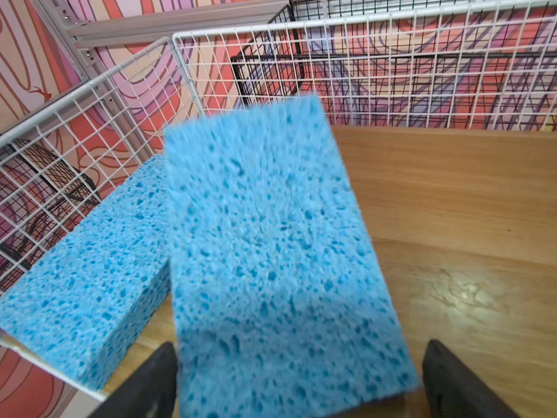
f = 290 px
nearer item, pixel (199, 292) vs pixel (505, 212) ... Pixel (199, 292).
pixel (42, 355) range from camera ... 12.7 cm.
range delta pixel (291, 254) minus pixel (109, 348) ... -2.2 cm.
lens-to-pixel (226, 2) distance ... 40.1 cm.
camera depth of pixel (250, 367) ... 9.2 cm.
